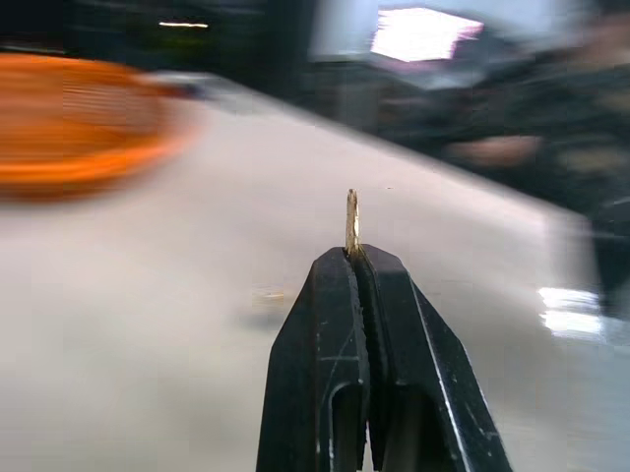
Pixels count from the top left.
Query: Along the viewing direction, how far away is the point at <385, 262>? Reply in plain English.
Result: Roughly 8.0 centimeters from the viewpoint.
Query: How far is the point at <409, 295> from where the picture was taken? Reply in plain English.
Result: That's 7.1 centimeters.
Query: Say whether the point at <617, 38> sits closer to the lens than the point at <319, 278> does.
Result: No
Query: Report the depth value at the point at <482, 418>. Reply in plain English.
Result: 5.5 centimeters.
Query: depth from camera for the point at <413, 318>
Reply in plain English.
Result: That's 6.6 centimeters.
Query: Less than 3.6 centimeters from the camera: is that where the point at <368, 275> is?
Result: No
